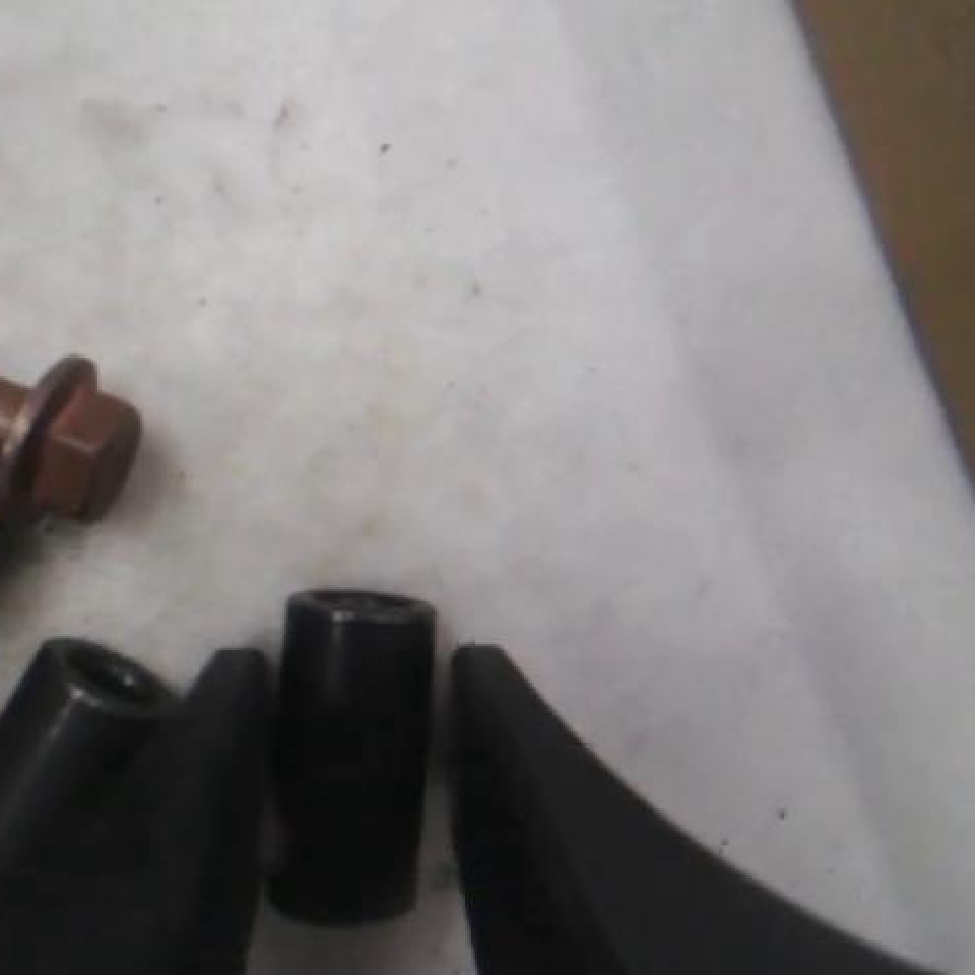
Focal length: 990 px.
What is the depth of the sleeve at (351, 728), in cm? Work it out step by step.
Actual span ≈ 3.6 cm
Edges: (342, 924), (359, 591)
Span in pixels = √((359 − 342)² + (924 − 591)²) = 333 px
Depth = focal length × actual span ÷ span in pixels = 990 × 3.6 ÷ 333 = 10.7 cm
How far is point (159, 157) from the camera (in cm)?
12.2
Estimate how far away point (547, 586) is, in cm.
12.6
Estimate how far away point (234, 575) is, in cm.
12.3
